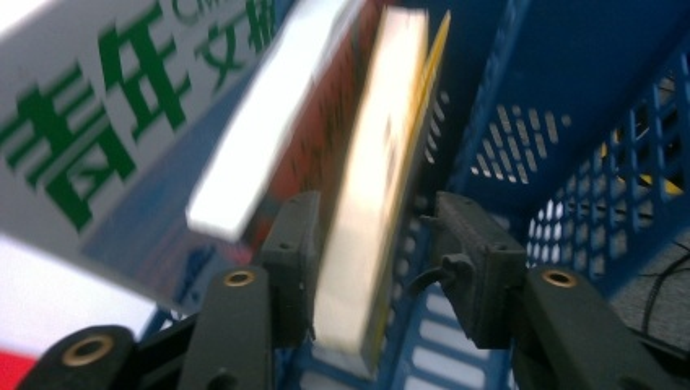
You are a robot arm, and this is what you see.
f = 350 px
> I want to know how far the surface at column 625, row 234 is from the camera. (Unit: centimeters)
Around 16.8 centimeters.
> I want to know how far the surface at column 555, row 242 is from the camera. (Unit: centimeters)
Around 25.1 centimeters.
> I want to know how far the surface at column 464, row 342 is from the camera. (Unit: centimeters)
Around 29.4 centimeters.
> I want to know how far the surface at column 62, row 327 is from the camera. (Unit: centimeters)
Around 32.6 centimeters.
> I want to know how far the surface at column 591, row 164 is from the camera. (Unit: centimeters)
Around 22.5 centimeters.
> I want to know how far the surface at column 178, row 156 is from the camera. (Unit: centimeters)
Around 18.3 centimeters.
